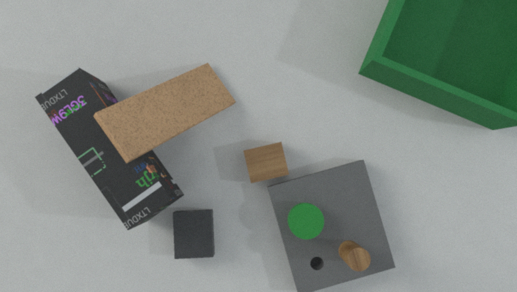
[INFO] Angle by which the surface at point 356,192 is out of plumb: 90 degrees
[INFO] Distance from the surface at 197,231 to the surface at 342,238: 12.2 centimetres
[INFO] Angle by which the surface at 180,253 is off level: 0 degrees
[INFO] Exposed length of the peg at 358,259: 4.0 centimetres
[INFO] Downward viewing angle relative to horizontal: 87 degrees
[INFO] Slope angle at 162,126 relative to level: 38 degrees
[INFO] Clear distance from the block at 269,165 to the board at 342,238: 0.5 centimetres
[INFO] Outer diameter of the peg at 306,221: 2.9 centimetres
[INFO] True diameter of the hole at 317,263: 1.1 centimetres
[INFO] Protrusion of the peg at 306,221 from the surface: 1.3 centimetres
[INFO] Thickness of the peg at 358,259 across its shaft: 1.8 centimetres
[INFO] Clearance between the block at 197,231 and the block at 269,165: 4.1 centimetres
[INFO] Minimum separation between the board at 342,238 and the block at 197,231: 5.1 centimetres
